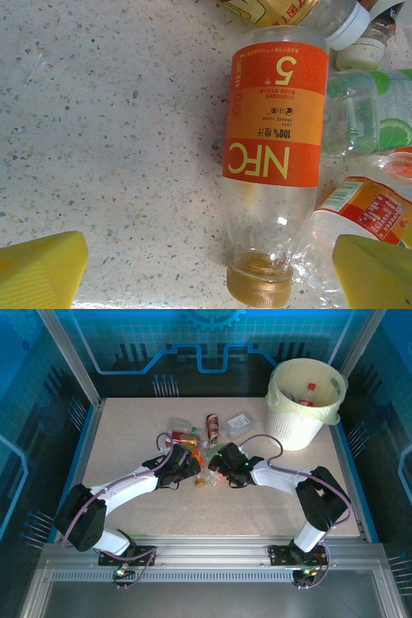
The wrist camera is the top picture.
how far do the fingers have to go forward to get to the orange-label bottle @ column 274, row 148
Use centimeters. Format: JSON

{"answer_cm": 5.0}

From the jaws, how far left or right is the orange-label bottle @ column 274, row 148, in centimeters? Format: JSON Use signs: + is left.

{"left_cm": -3.3}

